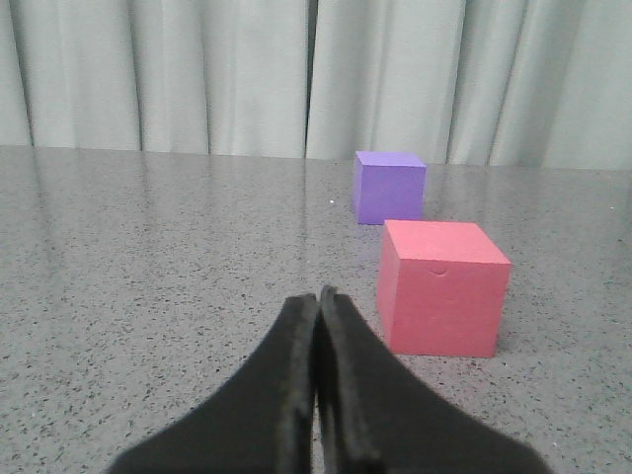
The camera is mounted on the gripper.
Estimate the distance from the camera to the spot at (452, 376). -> 260 millimetres
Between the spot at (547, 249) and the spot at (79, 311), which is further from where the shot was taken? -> the spot at (547, 249)
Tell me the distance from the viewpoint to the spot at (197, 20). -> 651 millimetres
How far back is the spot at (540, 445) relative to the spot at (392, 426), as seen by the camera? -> 152 millimetres
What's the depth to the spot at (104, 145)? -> 710 millimetres
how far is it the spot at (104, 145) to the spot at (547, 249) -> 599 millimetres
